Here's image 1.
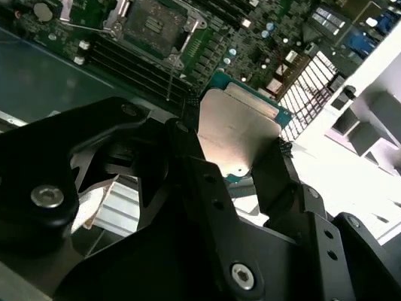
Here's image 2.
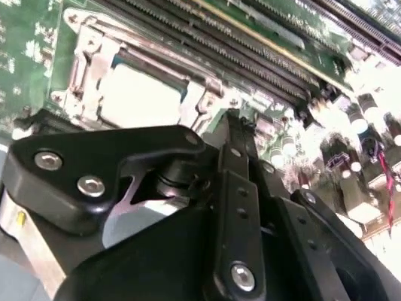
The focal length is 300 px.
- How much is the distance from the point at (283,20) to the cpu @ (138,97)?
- I'd say 86 millimetres.
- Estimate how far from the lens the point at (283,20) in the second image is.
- Looks like 136 millimetres.
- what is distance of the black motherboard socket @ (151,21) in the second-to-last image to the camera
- Close to 337 millimetres.
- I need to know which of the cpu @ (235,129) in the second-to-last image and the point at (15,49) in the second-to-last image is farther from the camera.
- The point at (15,49) in the second-to-last image is further away.
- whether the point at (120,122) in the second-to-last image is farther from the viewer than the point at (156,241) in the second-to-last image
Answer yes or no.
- yes
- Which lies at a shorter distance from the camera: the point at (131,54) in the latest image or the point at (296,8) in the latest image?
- Closer: the point at (296,8) in the latest image
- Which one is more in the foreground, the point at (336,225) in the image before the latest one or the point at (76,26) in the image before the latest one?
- Pretty sure it's the point at (336,225) in the image before the latest one.
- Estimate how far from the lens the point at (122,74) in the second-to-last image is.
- Estimated at 374 millimetres.
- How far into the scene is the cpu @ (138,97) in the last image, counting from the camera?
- Roughly 170 millimetres.
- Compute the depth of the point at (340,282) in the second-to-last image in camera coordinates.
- About 74 millimetres from the camera.
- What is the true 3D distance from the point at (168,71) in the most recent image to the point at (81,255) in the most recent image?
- About 114 millimetres apart.
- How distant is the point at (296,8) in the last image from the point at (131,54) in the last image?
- Around 84 millimetres, point to point.
